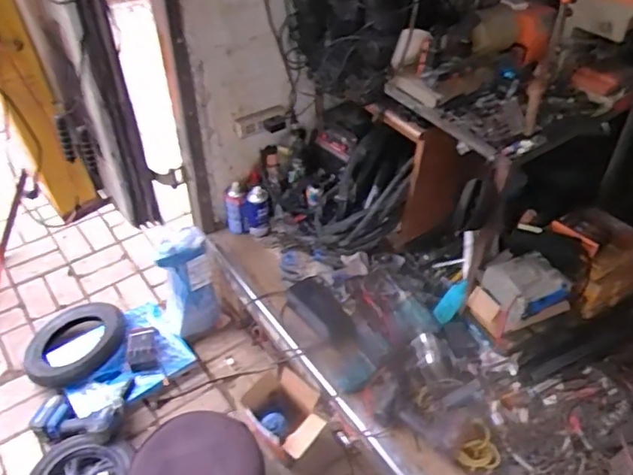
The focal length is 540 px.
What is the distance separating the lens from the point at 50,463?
4.666 ft

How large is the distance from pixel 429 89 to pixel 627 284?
31.26 inches

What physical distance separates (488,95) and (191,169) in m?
0.840

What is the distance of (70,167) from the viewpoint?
1.609 meters

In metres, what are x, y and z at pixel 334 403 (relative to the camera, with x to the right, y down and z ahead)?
(0.043, 0.405, 1.311)

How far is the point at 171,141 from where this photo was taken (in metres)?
2.270

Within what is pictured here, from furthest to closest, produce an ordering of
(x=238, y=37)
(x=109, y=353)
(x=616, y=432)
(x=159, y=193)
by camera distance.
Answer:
(x=159, y=193)
(x=109, y=353)
(x=238, y=37)
(x=616, y=432)

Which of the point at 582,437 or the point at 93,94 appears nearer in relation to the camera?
the point at 582,437

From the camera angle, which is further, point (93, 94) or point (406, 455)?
point (93, 94)

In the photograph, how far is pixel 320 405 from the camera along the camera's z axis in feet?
4.473

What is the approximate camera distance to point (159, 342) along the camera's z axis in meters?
1.666

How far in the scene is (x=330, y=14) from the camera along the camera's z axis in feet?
4.491

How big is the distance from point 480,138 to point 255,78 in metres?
0.632

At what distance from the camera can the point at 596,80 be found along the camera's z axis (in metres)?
1.329

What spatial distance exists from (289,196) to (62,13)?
2.446ft

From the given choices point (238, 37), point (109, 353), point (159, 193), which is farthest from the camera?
point (159, 193)

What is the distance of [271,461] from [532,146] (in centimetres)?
102.8

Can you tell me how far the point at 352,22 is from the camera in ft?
4.183

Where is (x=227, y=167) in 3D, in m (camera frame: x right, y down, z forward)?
(-0.262, -0.207, 1.586)

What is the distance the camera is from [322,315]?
148.3 centimetres

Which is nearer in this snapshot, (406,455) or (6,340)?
(406,455)

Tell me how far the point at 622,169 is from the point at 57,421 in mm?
1745

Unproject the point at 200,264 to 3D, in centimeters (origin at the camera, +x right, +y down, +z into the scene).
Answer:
(-34.3, 7.9, 159.5)
